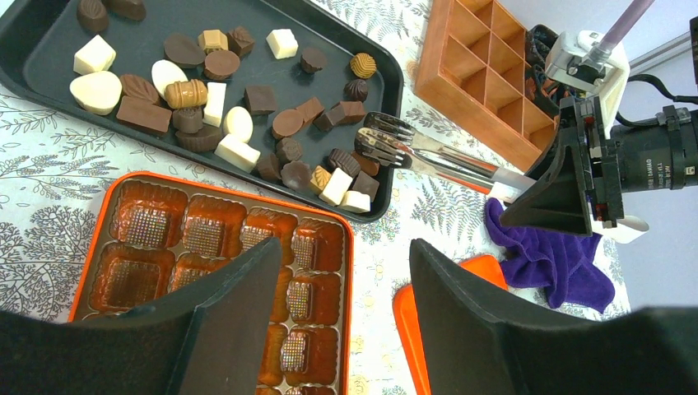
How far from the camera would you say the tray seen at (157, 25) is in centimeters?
Roughly 32.6 centimetres
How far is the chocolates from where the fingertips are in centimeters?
Roughly 22.7 centimetres
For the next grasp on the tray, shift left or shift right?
Left
